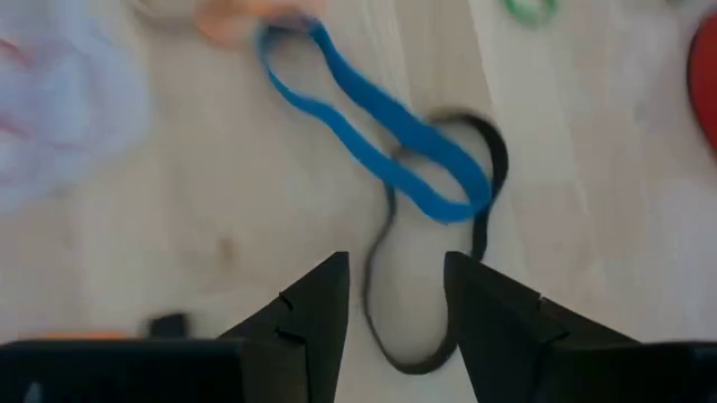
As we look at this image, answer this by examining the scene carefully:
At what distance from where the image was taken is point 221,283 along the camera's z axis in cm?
17.4

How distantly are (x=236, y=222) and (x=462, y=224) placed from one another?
0.377ft

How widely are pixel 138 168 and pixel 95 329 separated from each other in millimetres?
79

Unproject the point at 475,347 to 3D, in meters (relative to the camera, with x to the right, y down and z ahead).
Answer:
(0.027, 0.033, 0.083)

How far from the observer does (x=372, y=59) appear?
20.2cm

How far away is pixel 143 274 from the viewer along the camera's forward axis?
0.17 meters

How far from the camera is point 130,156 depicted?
18.6 cm

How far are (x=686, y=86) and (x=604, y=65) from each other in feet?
0.18

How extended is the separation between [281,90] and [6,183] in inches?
5.64

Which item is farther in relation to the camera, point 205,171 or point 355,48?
point 355,48

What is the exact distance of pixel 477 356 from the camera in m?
0.08

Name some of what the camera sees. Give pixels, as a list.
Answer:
- blue rubber band (381, 118)

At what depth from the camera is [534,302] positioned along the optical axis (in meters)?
0.07

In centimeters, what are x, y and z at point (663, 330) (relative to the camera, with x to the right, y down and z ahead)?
(16.2, 6.8, 19.2)

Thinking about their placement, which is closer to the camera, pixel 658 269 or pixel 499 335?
pixel 499 335

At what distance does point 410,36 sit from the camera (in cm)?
20.6

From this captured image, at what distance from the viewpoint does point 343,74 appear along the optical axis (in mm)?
198
